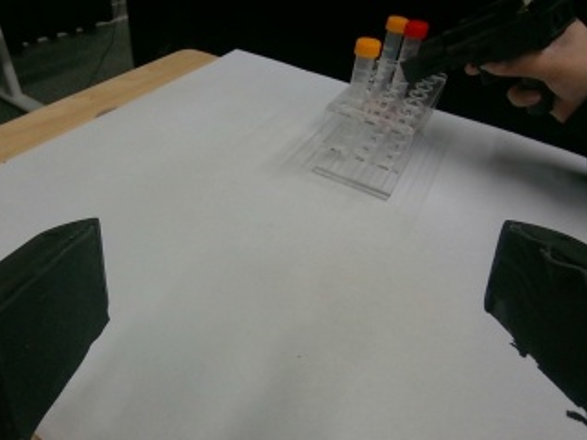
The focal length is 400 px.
Can you tell if the spot at x=431, y=400 is closer to the camera than the spot at x=332, y=105?
[A] No
[B] Yes
[B] Yes
Can you tell if the spot at x=375, y=131 is closer to the camera than the spot at x=237, y=264?
[A] No
[B] Yes
[A] No
Can you tell if the spot at x=536, y=382 is closer to the camera than the spot at x=149, y=217?
[A] No
[B] Yes
[B] Yes
